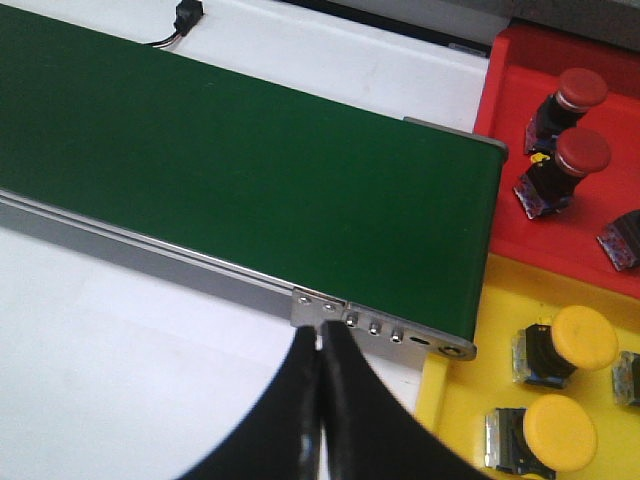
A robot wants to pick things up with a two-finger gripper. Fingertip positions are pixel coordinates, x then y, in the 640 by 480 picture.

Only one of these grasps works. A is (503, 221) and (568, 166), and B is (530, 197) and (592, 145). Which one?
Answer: B

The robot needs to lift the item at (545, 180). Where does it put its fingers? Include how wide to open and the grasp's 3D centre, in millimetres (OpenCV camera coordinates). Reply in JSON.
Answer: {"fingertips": [[532, 148], [602, 194]], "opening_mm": 60, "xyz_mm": [189, -43, 376]}

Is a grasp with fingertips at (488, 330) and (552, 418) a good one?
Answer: No

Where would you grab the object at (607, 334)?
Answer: [[532, 308], [593, 394]]

